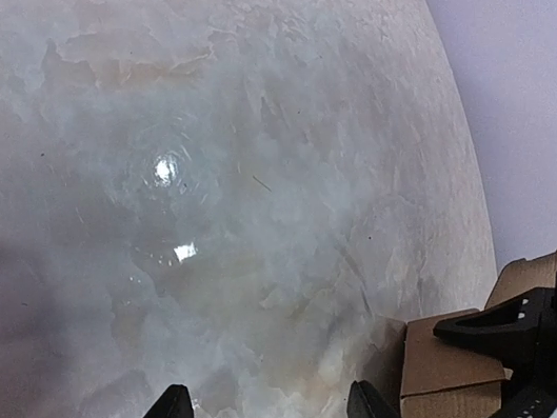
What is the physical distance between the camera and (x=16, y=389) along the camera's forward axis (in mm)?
84

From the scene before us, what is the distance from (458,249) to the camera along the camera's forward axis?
416 mm

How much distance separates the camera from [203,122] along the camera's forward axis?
0.519 feet

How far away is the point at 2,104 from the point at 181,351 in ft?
0.361

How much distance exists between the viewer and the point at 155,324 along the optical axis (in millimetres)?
126

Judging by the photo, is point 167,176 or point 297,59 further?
point 297,59

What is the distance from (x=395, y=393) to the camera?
25.1cm

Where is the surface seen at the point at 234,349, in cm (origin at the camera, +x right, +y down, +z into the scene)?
(-1.9, 6.0, 15.1)

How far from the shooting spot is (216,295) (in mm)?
149

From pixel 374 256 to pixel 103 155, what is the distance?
0.189 meters

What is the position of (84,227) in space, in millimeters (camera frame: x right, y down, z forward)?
(-64, 6, 112)

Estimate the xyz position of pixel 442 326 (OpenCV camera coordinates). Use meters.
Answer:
(0.109, 0.077, 0.222)

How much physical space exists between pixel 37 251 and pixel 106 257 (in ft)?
0.081

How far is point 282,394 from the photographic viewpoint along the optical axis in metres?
0.167

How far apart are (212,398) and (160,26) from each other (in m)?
0.162

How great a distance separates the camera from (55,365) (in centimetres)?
9.6

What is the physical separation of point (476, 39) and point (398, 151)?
48.9 cm

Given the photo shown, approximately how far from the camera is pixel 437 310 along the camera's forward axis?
335 millimetres

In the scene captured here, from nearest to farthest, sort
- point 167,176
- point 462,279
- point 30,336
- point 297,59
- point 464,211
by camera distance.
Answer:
point 30,336 → point 167,176 → point 297,59 → point 462,279 → point 464,211

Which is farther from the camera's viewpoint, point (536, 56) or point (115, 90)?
point (536, 56)

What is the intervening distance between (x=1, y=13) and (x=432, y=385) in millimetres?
277

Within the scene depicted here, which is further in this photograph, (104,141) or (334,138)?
(334,138)

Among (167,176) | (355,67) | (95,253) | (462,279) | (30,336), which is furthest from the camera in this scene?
(462,279)
